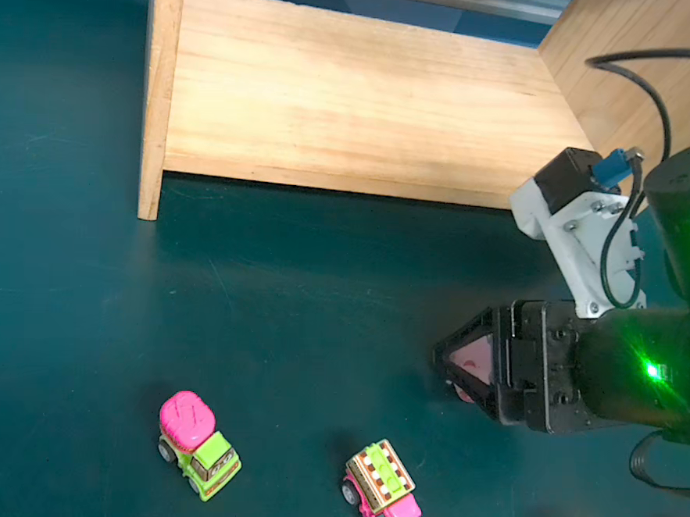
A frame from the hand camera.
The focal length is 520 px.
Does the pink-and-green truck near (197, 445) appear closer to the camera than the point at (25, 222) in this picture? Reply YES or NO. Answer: YES
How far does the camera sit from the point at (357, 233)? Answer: 44.3 centimeters
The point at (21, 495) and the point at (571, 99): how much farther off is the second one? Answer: 29.6 centimeters
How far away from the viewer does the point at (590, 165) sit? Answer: 33.1 centimeters
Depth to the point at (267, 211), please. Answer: 41.8 centimeters
